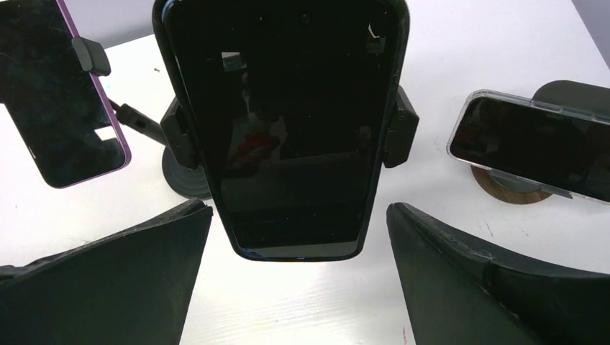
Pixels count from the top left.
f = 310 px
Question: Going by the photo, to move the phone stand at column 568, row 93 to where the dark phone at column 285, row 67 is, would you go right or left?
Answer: left

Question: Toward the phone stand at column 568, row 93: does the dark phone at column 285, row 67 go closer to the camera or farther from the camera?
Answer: farther

